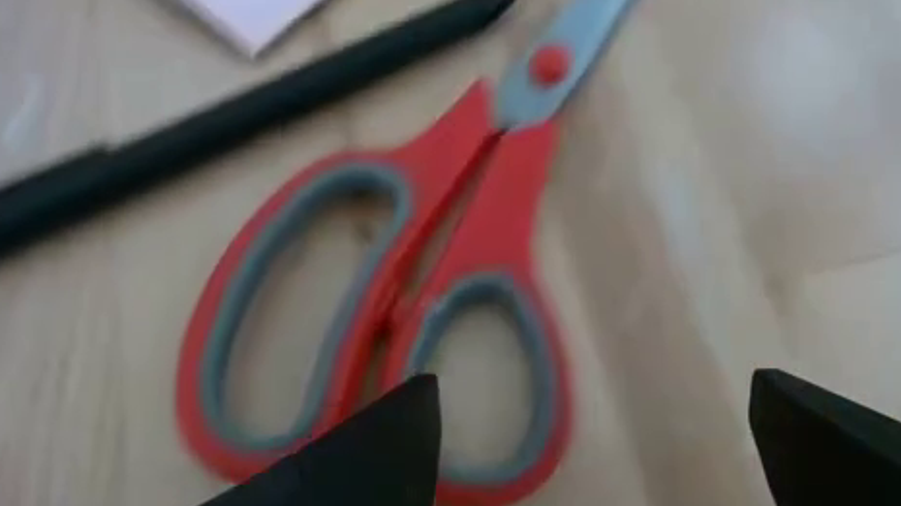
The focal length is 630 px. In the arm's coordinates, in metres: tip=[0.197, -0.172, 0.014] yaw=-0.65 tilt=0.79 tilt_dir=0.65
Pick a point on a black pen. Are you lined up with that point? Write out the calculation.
Black pen: at (6, 218)
Going straight down, the gripper lands at: (559, 412)
Offset right in the picture ≈ -0.108 m
Offset up in the picture ≈ 0.031 m
Picture right, in the arm's axes = (cos(yaw), sin(yaw)) = (cos(-0.65), sin(-0.65)) = (0.796, -0.605)
Picture up, in the arm's axes = (-sin(yaw), cos(yaw)) = (0.605, 0.796)
Move = offset right × picture right + offset up × picture up = -0.108 × (0.796, -0.605) + 0.031 × (0.605, 0.796) = (-0.067, 0.090) m
New position = tip + move = (0.197, -0.172) + (-0.067, 0.090) = (0.130, -0.082) m
Length of the move = √((-0.067)² + 0.090²) = 0.112 m
Lined up (within 0.02 m)? 0.112 ≥ 0.02, so no
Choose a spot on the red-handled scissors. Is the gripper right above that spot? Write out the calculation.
Red-handled scissors: at (493, 136)
Going straight down, the gripper lands at: (559, 412)
Offset right in the picture ≈ -0.017 m
Offset up in the picture ≈ 0.061 m
Picture right, in the arm's axes = (cos(yaw), sin(yaw)) = (cos(-0.65), sin(-0.65)) = (0.796, -0.605)
Picture up, in the arm's axes = (-sin(yaw), cos(yaw)) = (0.605, 0.796)
Move = offset right × picture right + offset up × picture up = -0.017 × (0.796, -0.605) + 0.061 × (0.605, 0.796) = (0.023, 0.059) m
New position = tip + move = (0.197, -0.172) + (0.023, 0.059) = (0.220, -0.113) m
Length of the move = √(0.023² + 0.059²) = 0.063 m
Lined up (within 0.02 m)? 0.063 ≥ 0.02, so no
